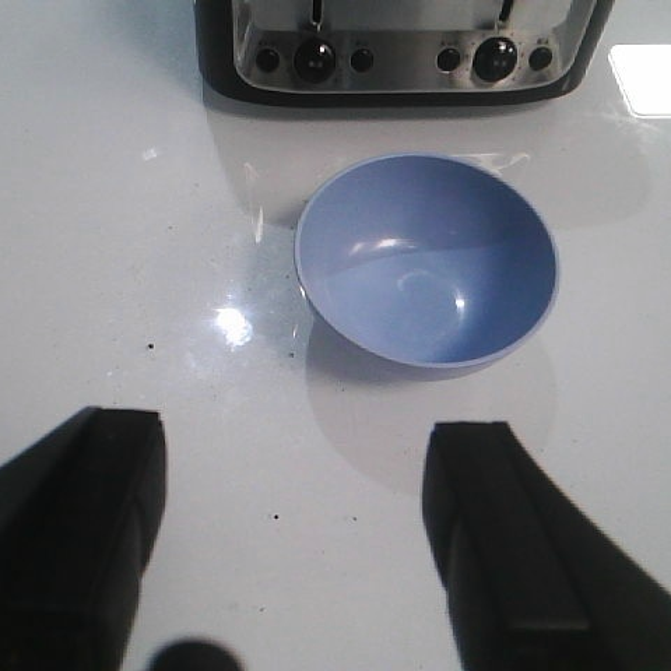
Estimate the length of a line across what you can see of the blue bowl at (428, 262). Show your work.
Real size ≈ 13.3 cm
Opposite edges: (295, 260), (555, 260)
Size in the image = 555 - 295 = 260 px
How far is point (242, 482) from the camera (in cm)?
34.1
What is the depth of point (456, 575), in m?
0.10
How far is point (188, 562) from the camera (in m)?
0.32
